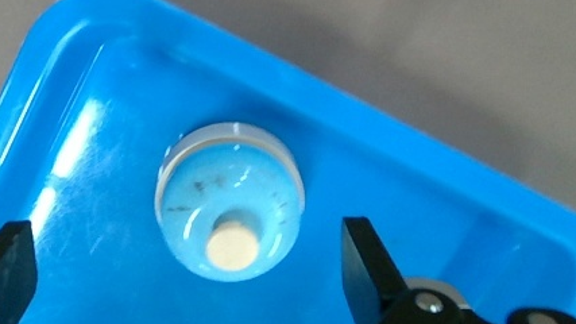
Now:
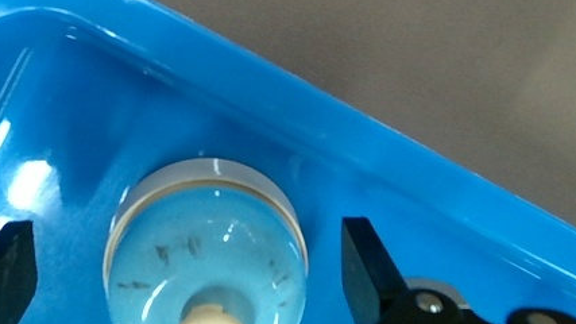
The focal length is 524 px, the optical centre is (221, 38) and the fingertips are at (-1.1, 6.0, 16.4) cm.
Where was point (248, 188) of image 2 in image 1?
[259, 143]
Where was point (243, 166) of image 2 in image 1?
[256, 128]
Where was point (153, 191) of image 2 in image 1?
[191, 145]
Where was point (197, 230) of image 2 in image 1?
[223, 172]
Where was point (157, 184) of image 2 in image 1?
[193, 140]
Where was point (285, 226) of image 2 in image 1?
[286, 169]
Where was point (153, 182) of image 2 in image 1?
[190, 140]
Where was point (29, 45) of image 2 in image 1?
[101, 42]
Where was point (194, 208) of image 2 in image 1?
[221, 157]
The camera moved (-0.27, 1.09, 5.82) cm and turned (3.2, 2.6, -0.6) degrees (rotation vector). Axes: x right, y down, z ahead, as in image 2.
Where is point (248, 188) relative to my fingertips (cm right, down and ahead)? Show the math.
Match in image 1: (259, 143)
Lens distortion: small
Without the rotation = (259, 143) rotated by (-3.2, -2.6, 0.6) degrees = (234, 174)
Disparity in x = 234 − 248 = -14 px
Pixels from centre = 234 − 221 = 13 px
Depth = (focal length × move right − pixels from centre × move ahead) ÷ disparity = (524 × (-0.27) − 13 × 5.82) ÷ (-14) = (-141.48 − 75.66) ÷ (-14) = -217.14 ÷ (-14) = 15.5 cm
Right of the camera = (x − centre x) × depth ÷ focal length = (248 − 221) × 15.5 ÷ 524 = 0.8 cm
Down from the camera = (y − centre y) × depth ÷ focal length = (188 − 38) × 15.5 ÷ 524 = 4.4 cm
Offset = (right, down, depth) − fingertips = (0.8, 4.4, 15.5) − (-1.1, 6.0, 16.4) = (1.9, -1.6, -0.9) cm
If I closed now, would that point be between the fingertips? maybe
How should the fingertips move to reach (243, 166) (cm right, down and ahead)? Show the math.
Match in image 1: (256, 128)
Lens distortion: small
Without the rotation = (256, 128) rotated by (-3.2, -2.6, 0.6) degrees = (231, 158)
Disparity in x = 231 − 243 = -12 px
Pixels from centre = 231 − 221 = 10 px
Depth = (focal length × move right − pixels from centre × move ahead) ÷ disparity = (524 × (-0.27) − 10 × 5.82) ÷ (-12) = (-141.48 − 58.2) ÷ (-12) = -199.68 ÷ (-12) = 16.6 cm
Right of the camera = (x − centre x) × depth ÷ focal length = (243 − 221) × 16.6 ÷ 524 = 0.7 cm
Down from the camera = (y − centre y) × depth ÷ focal length = (166 − 38) × 16.6 ÷ 524 = 4.1 cm
Offset = (right, down, depth) − fingertips = (0.7, 4.1, 16.6) − (-1.1, 6.0, 16.4) = (1.8, -1.9, 0.2) cm
If I closed now, would that point be between the fingertips? no
